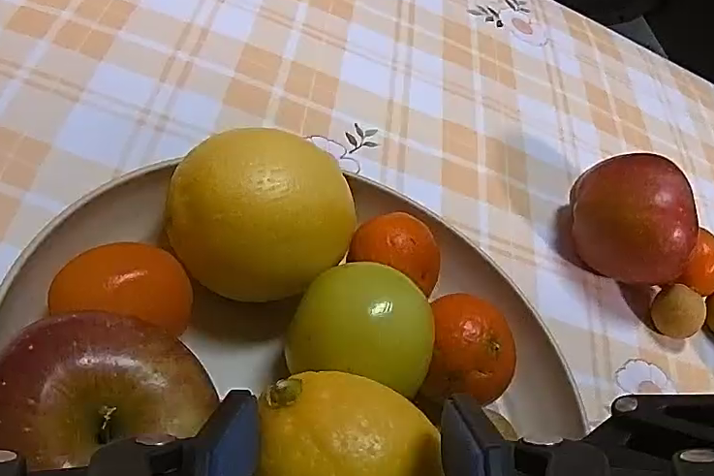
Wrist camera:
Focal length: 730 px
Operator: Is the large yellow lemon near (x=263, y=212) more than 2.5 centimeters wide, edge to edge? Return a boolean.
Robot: true
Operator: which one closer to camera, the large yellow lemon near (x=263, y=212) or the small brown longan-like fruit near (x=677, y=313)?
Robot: the large yellow lemon
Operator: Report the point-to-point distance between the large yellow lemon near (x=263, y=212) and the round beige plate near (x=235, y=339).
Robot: 4.8 centimeters
